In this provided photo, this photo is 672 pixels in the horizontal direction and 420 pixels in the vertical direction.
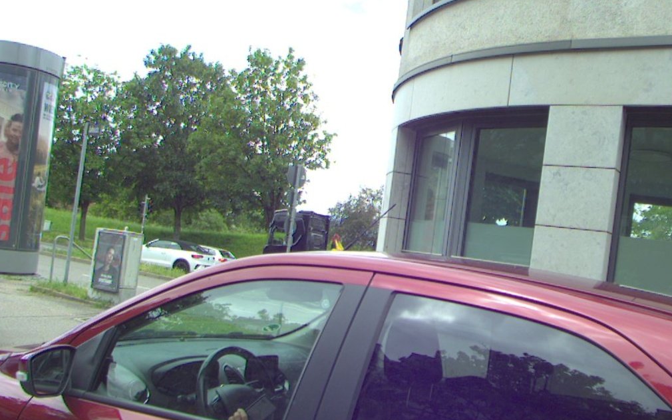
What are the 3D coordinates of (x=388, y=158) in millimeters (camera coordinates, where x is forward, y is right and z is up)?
(7852, 636, 592)

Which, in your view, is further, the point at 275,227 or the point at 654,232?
the point at 275,227

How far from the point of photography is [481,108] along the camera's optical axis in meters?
6.08

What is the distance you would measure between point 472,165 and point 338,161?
30180mm

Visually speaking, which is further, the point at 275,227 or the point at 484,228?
the point at 275,227

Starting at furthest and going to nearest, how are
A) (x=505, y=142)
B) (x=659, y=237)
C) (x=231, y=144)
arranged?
(x=231, y=144), (x=505, y=142), (x=659, y=237)

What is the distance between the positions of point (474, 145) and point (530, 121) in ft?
2.10

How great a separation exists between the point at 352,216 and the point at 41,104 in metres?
26.1

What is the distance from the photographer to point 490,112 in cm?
616

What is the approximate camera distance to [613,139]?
5.24 m

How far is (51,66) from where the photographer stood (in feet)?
49.6

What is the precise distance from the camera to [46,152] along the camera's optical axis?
15.2 m

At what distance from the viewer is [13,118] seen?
14699 mm

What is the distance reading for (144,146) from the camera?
39.5 m

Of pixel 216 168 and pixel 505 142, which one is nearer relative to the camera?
pixel 505 142

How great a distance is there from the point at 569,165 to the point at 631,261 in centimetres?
92

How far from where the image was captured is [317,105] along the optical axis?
36180mm

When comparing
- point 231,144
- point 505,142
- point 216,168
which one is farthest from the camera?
point 216,168

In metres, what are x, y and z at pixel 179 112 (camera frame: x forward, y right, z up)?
(40.63, -9.28, 5.58)

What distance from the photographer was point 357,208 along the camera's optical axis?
39.8 m

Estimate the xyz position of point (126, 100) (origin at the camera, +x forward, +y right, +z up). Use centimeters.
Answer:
(4150, -1268, 638)

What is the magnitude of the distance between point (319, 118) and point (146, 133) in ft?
39.5

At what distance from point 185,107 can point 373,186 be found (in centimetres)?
1255
